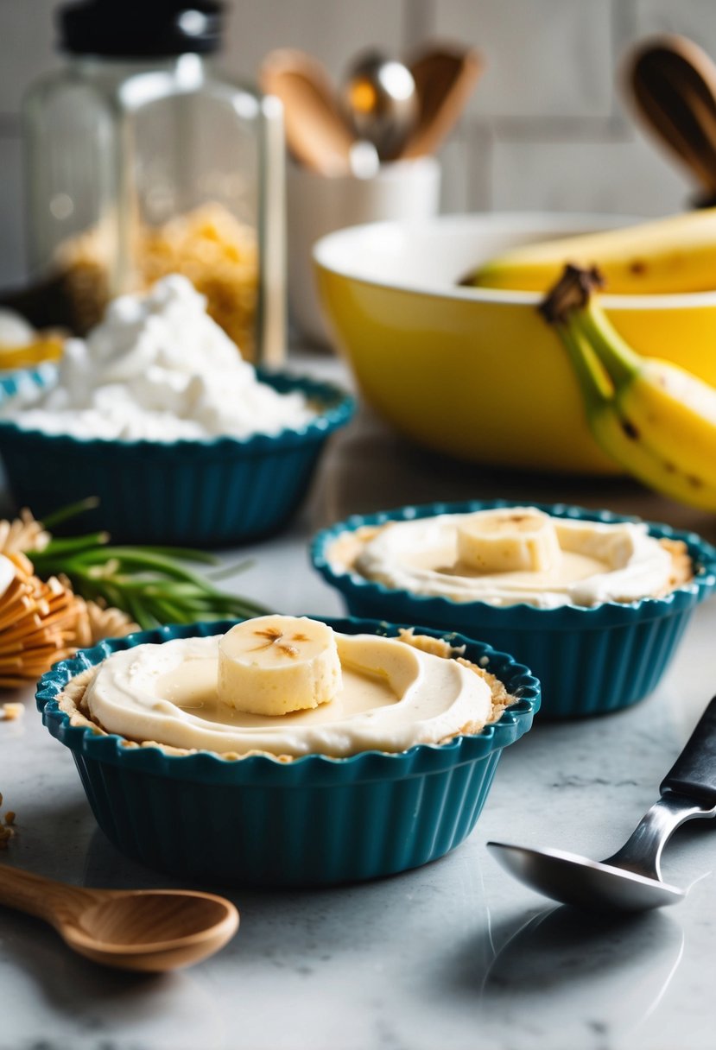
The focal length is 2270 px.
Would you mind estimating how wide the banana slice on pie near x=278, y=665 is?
about 1.2 in

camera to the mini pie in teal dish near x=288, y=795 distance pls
about 22.4 in

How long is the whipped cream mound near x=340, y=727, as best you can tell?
about 4.6 in

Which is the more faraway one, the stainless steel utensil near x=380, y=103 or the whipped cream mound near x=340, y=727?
the stainless steel utensil

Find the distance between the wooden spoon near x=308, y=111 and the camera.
about 48.9 in

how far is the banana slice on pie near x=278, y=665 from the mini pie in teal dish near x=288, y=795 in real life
about 1.5 in

